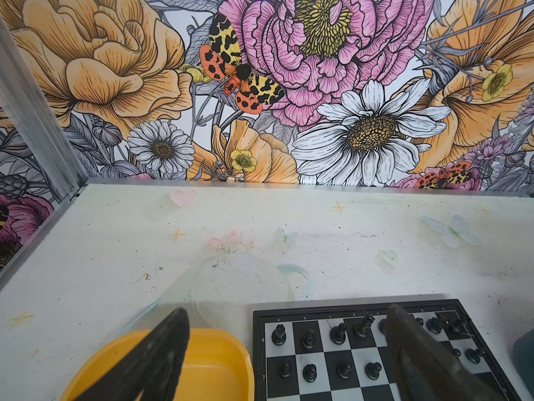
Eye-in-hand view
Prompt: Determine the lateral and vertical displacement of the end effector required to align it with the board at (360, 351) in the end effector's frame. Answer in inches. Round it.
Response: Right: 4 in, then down: 8 in

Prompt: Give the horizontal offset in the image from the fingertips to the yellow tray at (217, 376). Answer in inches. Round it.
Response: Left: 3 in

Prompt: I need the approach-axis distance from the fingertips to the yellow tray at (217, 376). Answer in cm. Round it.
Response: 8 cm

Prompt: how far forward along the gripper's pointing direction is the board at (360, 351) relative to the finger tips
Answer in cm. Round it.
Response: 11 cm

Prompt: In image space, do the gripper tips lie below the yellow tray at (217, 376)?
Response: No

